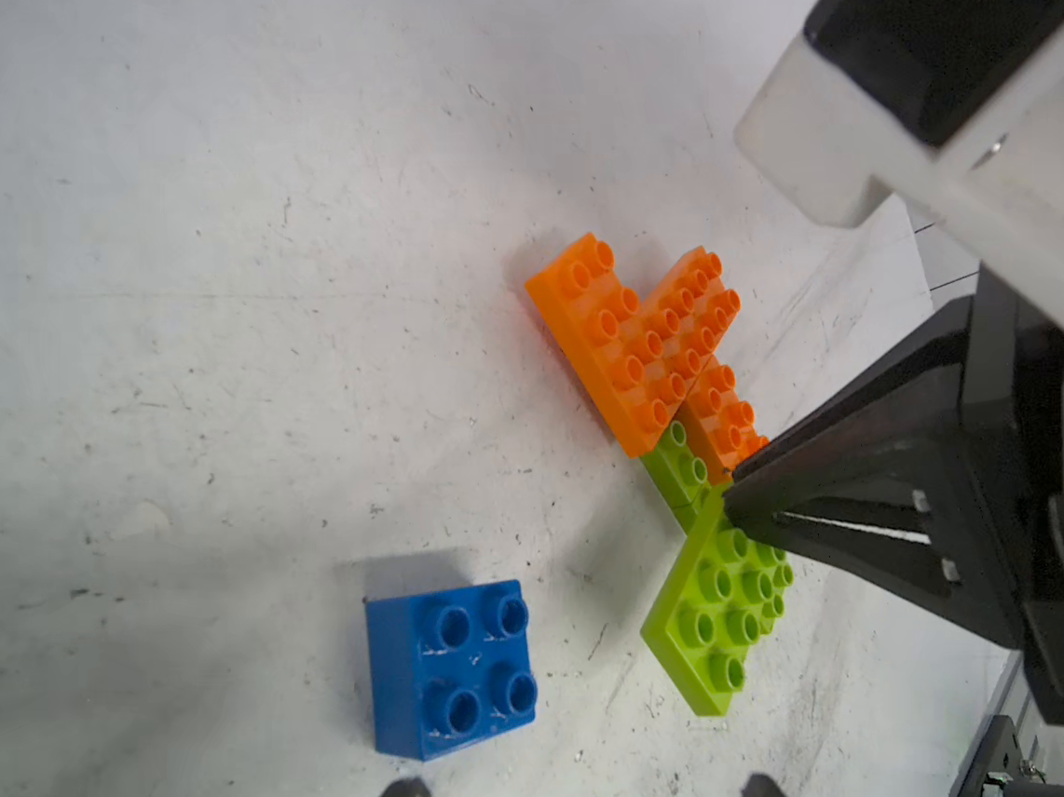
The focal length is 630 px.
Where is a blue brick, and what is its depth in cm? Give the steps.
Location: (451, 669)
Endpoints: (371, 682), (530, 663)
Span in pixels = √((530 − 371)² + (682 − 663)²) = 160 px
Physical span ≈ 3.6 cm
Depth = focal length × physical span ÷ span in pixels = 630 × 3.6 ÷ 160 = 14.2 cm
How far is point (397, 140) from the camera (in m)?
0.178
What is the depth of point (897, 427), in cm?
13.8
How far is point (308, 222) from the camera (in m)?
0.153
